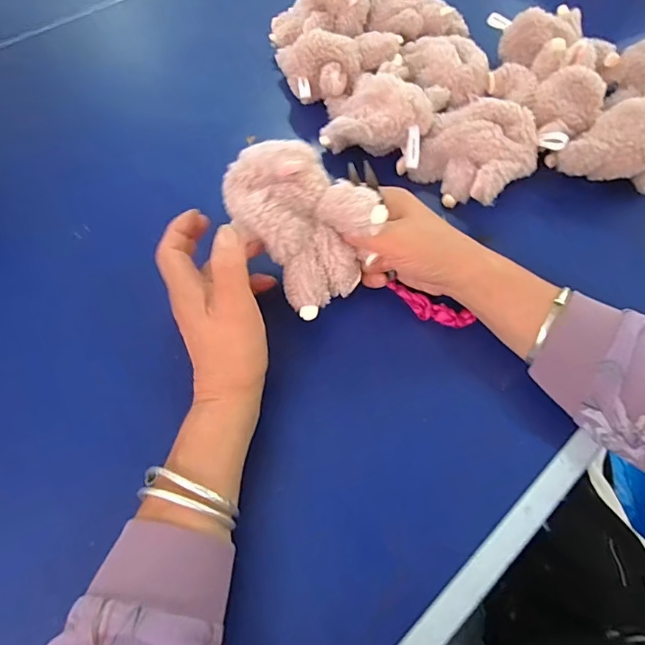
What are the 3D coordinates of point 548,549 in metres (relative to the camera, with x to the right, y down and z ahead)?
(0.216, 0.213, 0.439)

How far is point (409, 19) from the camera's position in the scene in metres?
0.475

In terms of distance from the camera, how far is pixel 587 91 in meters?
0.400

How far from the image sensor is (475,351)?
0.373 metres

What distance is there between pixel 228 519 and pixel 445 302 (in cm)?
22.5

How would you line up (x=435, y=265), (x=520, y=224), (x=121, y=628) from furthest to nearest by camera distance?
(x=520, y=224) > (x=435, y=265) > (x=121, y=628)

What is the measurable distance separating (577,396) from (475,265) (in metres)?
0.118

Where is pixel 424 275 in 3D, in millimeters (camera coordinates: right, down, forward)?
(80, -37, 338)

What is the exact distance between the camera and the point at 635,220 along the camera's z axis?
0.430 metres

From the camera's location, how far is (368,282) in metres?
0.380

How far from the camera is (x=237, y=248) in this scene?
0.301 m

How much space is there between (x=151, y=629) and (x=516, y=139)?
0.442 m

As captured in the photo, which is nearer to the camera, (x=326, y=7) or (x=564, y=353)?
(x=564, y=353)

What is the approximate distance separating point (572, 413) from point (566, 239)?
0.197 meters

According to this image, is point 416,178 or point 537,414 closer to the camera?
point 537,414

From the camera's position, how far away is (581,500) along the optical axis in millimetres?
438

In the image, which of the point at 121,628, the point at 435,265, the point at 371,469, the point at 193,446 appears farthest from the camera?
the point at 371,469

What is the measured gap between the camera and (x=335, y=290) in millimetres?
358

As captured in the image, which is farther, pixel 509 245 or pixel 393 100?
pixel 509 245

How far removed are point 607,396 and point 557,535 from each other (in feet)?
0.663

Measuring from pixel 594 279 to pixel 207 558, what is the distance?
16.30 inches

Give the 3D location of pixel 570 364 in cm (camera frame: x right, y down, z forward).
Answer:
(17.7, 2.9, 31.1)

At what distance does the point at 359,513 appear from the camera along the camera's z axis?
36.9cm
